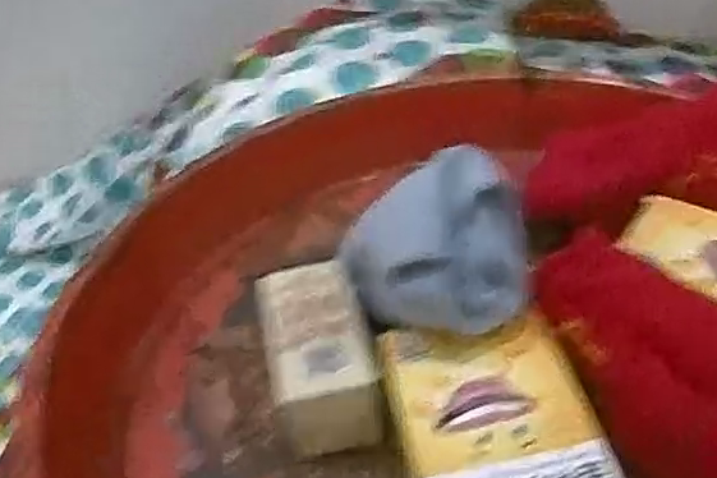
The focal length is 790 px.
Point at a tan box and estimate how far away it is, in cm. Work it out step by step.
Pixel: (313, 330)
Edges: (268, 368), (371, 349)
Span in the image = sqrt((371 - 268)^2 + (368 - 349)^2) = 105 px
True span ≈ 3.2 cm
Depth = focal length * true span / span in the image = 790 * 3.2 / 105 = 24.1 cm
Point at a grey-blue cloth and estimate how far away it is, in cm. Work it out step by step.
Pixel: (435, 256)
Edges: (401, 180), (486, 330)
Span in the image = sqrt((486 - 401)^2 + (330 - 180)^2) = 172 px
True span ≈ 5.0 cm
Depth = focal length * true span / span in the image = 790 * 5.0 / 172 = 23.0 cm
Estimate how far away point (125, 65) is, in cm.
56.8
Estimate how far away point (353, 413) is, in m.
0.234
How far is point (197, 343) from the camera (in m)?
0.287
